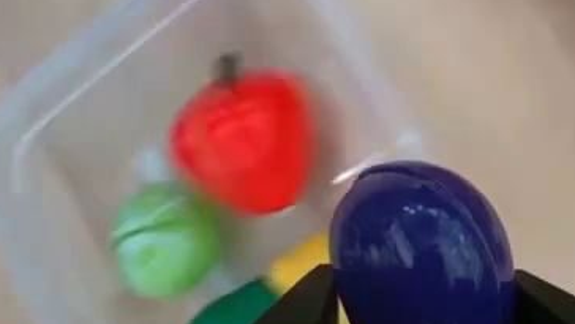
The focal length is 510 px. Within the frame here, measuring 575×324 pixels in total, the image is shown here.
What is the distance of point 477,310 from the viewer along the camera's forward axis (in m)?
0.081

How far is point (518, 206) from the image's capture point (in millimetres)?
210

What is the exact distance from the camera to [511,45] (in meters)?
0.211

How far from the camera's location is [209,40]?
264mm

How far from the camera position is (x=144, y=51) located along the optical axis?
10.95 inches

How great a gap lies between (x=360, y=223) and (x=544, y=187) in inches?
5.88

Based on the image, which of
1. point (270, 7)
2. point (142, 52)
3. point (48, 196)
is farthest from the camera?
point (48, 196)

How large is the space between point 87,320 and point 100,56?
14.3 centimetres

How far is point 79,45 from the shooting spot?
29.3 cm

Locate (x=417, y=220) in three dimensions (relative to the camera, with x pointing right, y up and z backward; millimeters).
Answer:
(22, -10, -85)

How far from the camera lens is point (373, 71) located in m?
0.234

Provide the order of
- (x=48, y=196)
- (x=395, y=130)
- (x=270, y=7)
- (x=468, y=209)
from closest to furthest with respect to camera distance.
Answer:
(x=468, y=209) < (x=395, y=130) < (x=270, y=7) < (x=48, y=196)

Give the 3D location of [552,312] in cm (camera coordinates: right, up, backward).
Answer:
(4.4, -2.5, -7.8)

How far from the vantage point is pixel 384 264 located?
87 mm

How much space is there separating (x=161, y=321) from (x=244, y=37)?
0.152m

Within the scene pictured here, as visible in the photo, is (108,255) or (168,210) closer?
(168,210)

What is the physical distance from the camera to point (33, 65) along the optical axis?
0.305 m

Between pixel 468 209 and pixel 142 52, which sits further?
pixel 142 52

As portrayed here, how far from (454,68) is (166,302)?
186 mm

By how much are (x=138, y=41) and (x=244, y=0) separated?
0.200 feet

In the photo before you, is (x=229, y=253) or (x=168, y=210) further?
(x=229, y=253)

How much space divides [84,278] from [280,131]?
0.160m

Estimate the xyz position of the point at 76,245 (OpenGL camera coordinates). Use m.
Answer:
(-0.113, -0.047, -0.298)
